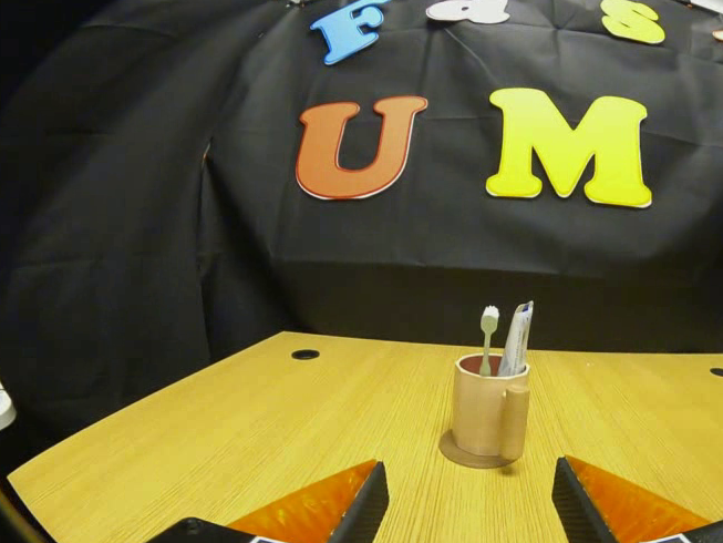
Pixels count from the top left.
Prompt: please estimate depth for the tabletop at column 214, row 436
Response: 33.1 centimetres

Prompt: what is distance between point column 444, row 534 and the tabletop at column 214, row 436
Response: 26.8 centimetres

Prompt: Need the farther of point column 633, row 221 and the cup at column 488, row 419 from the camera.
Response: Point column 633, row 221

Prompt: camera to point column 256, row 540 longer than camera to point column 656, row 145? Yes or no?
Response: No

Prompt: Looking at this photo, what's the depth of point column 386, row 447?
Response: 31.1 centimetres

